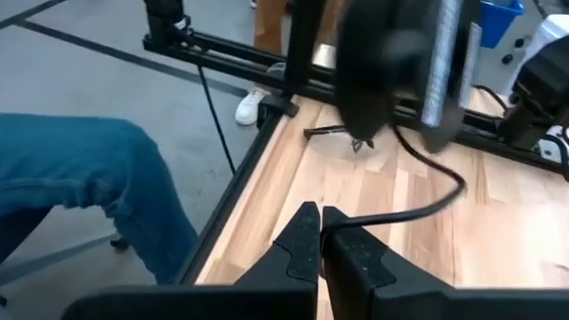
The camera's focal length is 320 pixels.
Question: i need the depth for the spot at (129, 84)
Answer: 64.6 inches

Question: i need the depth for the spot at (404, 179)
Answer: 17.4 inches

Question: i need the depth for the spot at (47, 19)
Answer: 76.6 inches

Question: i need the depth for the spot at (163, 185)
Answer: 22.5 inches

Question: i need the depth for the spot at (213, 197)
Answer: 49.5 inches

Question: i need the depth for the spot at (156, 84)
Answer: 65.6 inches

